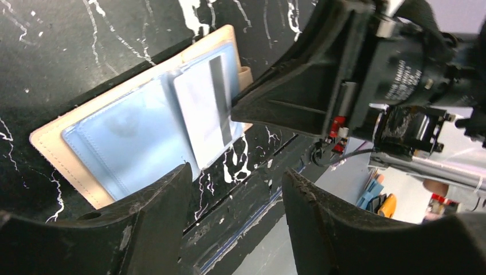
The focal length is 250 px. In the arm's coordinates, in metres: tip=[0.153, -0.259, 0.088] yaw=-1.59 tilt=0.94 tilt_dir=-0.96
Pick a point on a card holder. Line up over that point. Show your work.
Card holder: pixel (129, 141)
Where the gripper would land: (171, 141)
Error right in the image ≈ -0.031 m
Error up in the image ≈ 0.008 m
Image right, in the arm's axes = (cos(yaw), sin(yaw)) = (cos(-1.59), sin(-1.59)) = (-0.019, -1.000)
Image up, in the arm's axes = (-sin(yaw), cos(yaw)) = (1.000, -0.019)
Move = error right · image right + error up · image up = -0.031 · (-0.019, -1.000) + 0.008 · (1.000, -0.019) = (0.009, 0.031) m
Target = tip + move = (0.153, -0.259) + (0.009, 0.031) = (0.162, -0.228) m
Distance to move = √(0.009² + 0.031²) = 0.032 m
Lined up before the move (within 0.02 m)? 0.032 ≥ 0.02, so no
